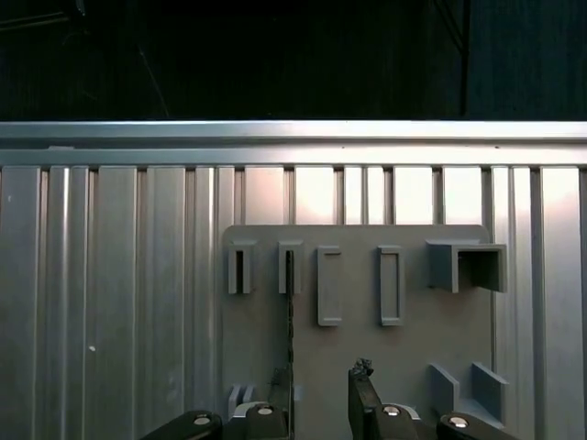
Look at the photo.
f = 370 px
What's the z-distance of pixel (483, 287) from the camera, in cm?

Somewhere near 26.6 cm.

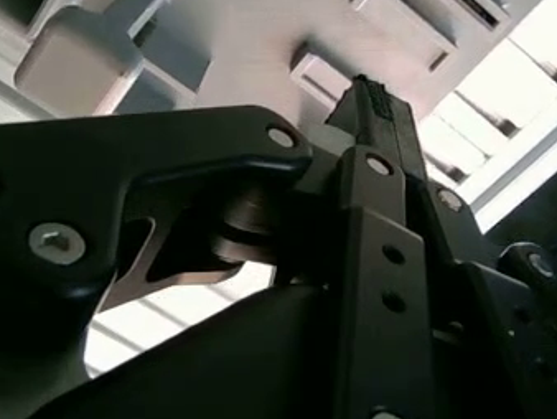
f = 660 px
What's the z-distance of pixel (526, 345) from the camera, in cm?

Somewhere near 8.8 cm.

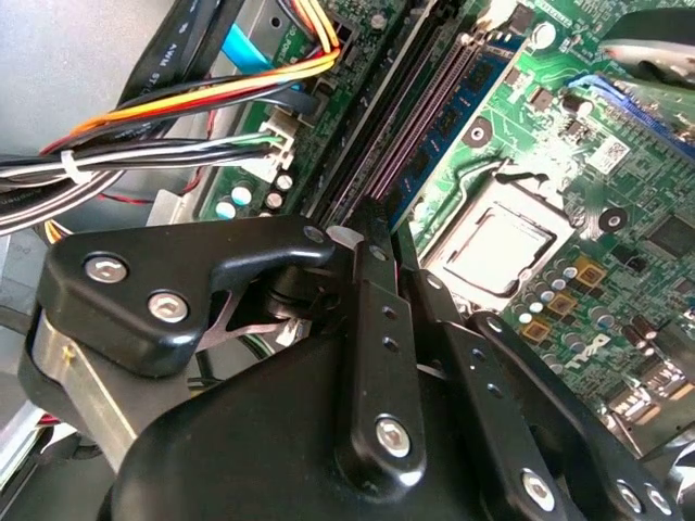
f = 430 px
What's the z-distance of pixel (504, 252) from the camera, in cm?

Somewhere near 18.7 cm.

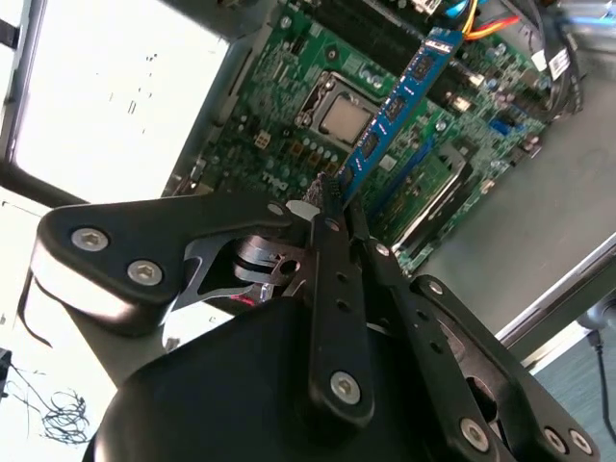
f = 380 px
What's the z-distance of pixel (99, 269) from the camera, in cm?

Somewhere near 7.0 cm.

